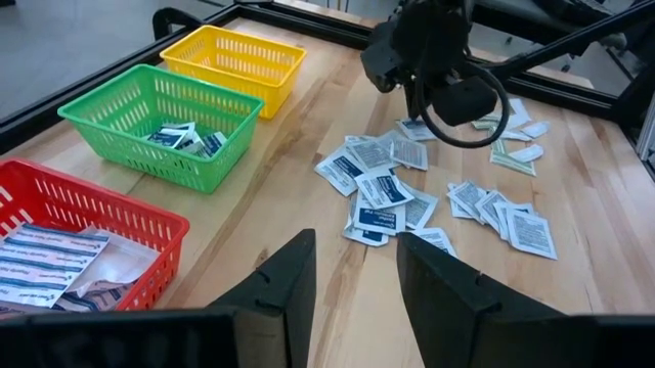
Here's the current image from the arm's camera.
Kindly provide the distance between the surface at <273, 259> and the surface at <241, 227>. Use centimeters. 23
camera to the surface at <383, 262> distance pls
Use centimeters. 30
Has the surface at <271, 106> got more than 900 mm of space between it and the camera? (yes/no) no
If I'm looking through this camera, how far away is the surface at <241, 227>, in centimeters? 30
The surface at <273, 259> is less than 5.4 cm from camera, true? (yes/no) no
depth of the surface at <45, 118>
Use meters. 0.35
